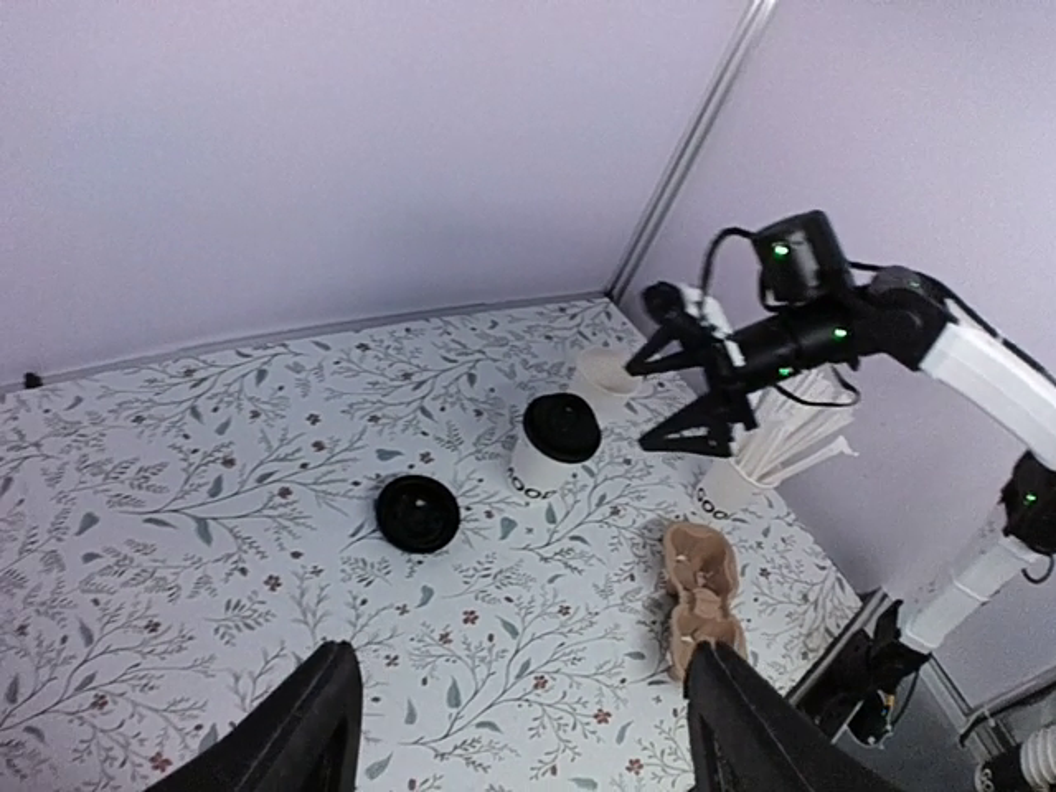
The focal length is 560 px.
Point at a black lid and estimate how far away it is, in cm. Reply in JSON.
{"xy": [563, 429], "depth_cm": 58.9}
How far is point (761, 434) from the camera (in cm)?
65.1
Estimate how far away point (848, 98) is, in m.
0.651
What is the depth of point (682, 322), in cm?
40.8
